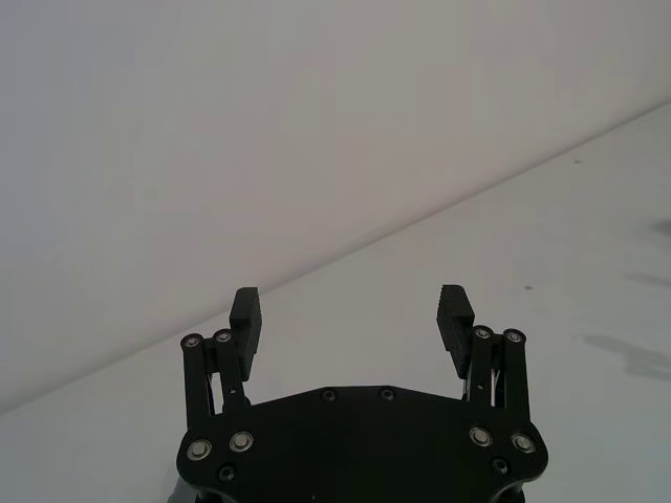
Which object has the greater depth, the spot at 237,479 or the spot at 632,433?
the spot at 632,433
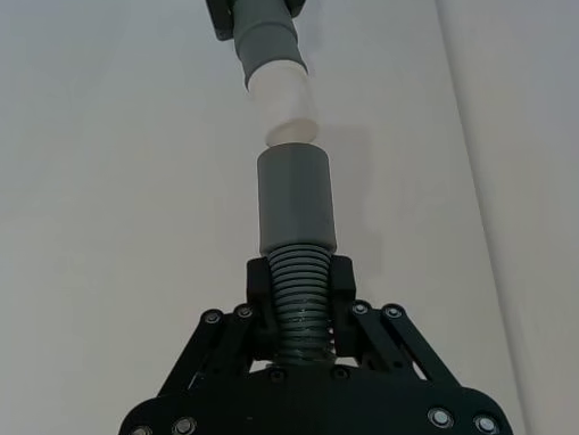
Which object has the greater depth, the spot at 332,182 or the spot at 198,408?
the spot at 332,182
